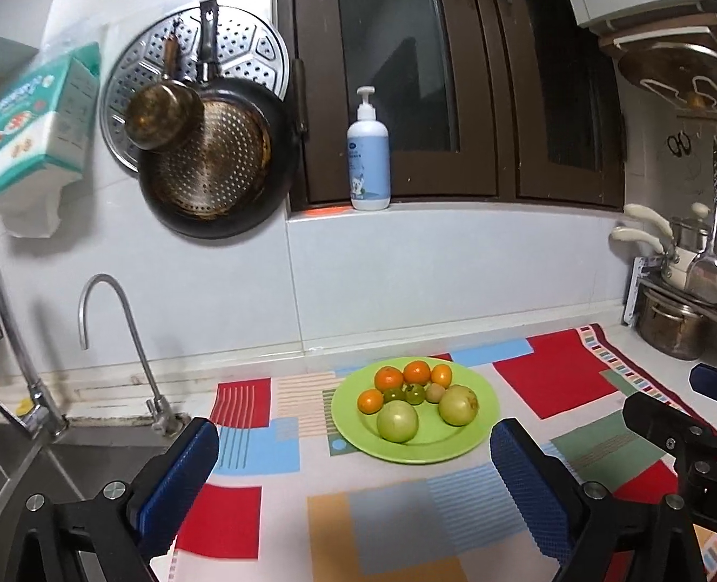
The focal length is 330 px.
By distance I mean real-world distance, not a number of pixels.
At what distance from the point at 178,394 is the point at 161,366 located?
0.187ft

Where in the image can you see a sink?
(7, 478)

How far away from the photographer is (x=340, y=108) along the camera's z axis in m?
0.476

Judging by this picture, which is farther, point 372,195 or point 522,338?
point 522,338

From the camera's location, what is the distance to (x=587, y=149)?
0.561 m

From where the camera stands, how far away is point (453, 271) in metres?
0.518

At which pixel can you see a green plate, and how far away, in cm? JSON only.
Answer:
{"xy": [458, 435], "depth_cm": 35.5}

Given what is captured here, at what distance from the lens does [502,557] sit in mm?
202

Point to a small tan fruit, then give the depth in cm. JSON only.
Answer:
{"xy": [434, 392], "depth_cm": 42.3}

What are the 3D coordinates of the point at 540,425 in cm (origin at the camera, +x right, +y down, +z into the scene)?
(24.1, 17.0, 36.4)

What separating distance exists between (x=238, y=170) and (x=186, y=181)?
0.070 m

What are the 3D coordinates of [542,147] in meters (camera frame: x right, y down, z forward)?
(0.360, -0.294, 0.540)

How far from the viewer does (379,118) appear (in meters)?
0.502

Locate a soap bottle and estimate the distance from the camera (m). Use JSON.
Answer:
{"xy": [369, 154], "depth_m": 0.447}

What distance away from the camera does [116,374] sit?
46.6cm

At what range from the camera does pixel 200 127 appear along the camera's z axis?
348 millimetres

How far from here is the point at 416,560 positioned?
0.216m

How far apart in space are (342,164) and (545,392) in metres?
0.473

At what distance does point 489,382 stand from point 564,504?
17.69 inches

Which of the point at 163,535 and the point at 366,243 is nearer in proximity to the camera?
the point at 163,535

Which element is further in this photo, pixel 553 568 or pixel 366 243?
pixel 366 243
